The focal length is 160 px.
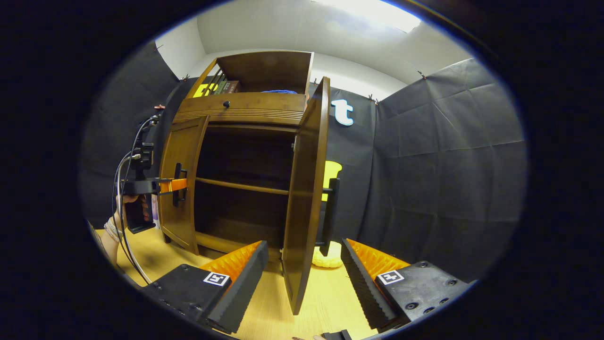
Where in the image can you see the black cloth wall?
[448, 179]

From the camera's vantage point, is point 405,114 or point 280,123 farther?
point 405,114

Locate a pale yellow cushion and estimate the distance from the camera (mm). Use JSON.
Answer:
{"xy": [324, 260], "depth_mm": 513}

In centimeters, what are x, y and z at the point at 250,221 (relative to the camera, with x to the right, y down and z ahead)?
(-26.8, 27.8, 70.3)

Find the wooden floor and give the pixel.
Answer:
(325, 293)

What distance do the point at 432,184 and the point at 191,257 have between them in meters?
1.04

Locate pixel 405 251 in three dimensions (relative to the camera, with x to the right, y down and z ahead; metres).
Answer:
(0.510, 0.439, 0.524)

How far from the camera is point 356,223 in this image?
928mm

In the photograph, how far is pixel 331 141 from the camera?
906 millimetres

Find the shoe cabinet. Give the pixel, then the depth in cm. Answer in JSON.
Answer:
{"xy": [245, 111], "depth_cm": 40.6}

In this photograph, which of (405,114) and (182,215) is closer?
(182,215)

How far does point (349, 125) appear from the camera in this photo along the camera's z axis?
3.022ft

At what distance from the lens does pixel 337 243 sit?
626mm

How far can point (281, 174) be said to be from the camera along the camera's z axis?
0.67m

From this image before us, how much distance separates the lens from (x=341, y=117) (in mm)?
912

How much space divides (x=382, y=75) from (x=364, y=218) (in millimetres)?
1610

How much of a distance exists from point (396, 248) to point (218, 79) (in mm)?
1407

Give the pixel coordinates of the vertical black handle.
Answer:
(329, 215)

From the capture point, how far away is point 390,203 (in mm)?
733

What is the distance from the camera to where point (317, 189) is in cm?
15.9

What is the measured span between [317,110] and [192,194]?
311 millimetres

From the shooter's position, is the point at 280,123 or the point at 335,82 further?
the point at 335,82
